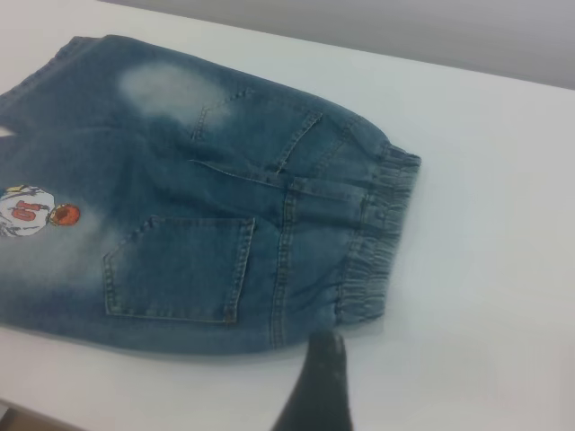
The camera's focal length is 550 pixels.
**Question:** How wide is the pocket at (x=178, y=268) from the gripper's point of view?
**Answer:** 12.8 centimetres

